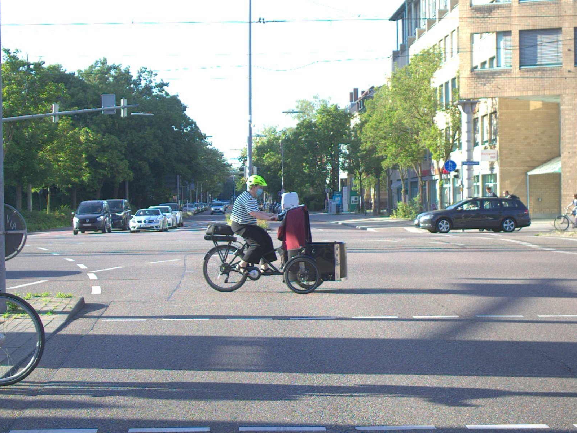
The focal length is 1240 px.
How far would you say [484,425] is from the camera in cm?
792

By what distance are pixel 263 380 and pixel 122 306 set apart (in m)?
6.18

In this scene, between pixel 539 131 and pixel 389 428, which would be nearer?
pixel 389 428

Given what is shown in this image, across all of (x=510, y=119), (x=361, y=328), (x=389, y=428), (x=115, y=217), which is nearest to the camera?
(x=389, y=428)

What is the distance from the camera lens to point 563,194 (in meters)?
77.1

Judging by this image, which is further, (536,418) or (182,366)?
(182,366)

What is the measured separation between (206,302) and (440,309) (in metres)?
3.14

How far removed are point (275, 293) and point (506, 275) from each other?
15.5ft

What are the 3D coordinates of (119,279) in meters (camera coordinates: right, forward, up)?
(-2.74, 20.03, -1.02)

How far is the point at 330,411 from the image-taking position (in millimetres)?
8421

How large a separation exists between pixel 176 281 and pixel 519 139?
197ft

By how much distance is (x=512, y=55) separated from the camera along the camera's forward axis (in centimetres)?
6694

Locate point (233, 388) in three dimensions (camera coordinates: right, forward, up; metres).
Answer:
(-0.41, 9.33, -1.29)

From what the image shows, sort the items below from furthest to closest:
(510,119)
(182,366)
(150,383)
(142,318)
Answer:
(510,119) → (142,318) → (182,366) → (150,383)

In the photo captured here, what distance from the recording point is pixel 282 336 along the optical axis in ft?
40.7

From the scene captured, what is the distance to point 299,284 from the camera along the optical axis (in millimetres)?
17195

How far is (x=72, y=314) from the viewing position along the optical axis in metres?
14.2

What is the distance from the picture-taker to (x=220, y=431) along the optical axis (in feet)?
25.4

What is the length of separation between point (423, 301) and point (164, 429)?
26.9 feet

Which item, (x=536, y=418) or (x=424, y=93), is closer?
(x=536, y=418)

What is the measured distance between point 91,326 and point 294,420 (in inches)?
222

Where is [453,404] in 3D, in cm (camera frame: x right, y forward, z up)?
(116, 872, -131)

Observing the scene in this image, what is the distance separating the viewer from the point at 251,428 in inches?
307
